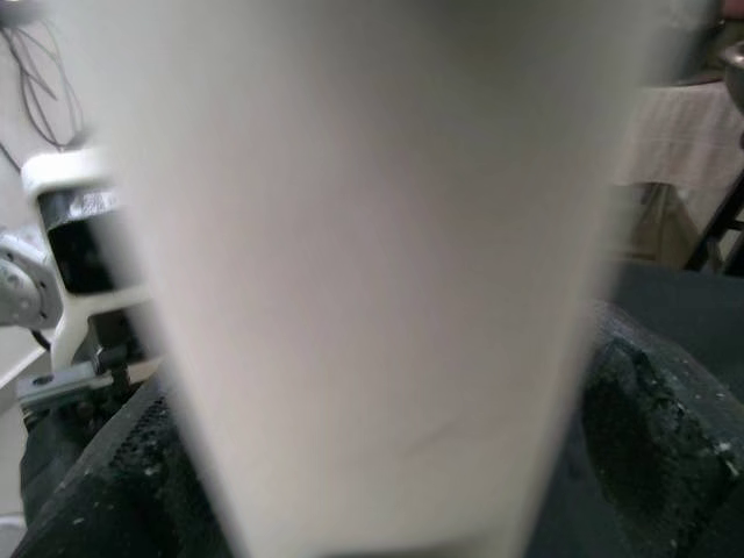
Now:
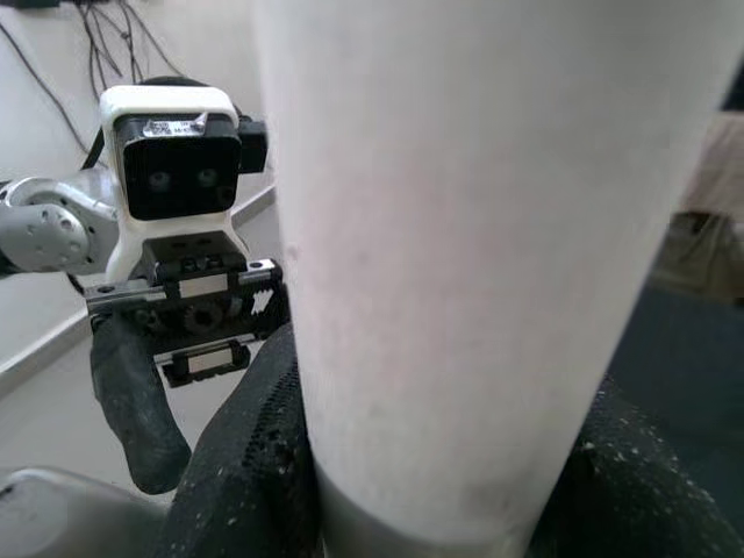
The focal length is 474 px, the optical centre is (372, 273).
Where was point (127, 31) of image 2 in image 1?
[55, 52]
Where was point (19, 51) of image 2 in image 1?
out of view
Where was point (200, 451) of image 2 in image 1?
on the gripper
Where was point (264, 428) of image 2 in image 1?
on the gripper
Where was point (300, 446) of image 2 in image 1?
on the gripper
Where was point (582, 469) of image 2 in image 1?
on the gripper
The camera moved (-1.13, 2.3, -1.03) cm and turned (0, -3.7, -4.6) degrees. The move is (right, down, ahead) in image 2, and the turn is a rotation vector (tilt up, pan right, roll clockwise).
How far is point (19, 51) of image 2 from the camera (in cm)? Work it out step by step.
Match in image 1: out of view, so can't triangulate
Depth by eye ≈ 95.6 cm
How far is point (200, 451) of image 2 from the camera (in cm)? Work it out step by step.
Match in image 1: it moves with the camera, so can't triangulate
Depth by eye ≈ 6.2 cm
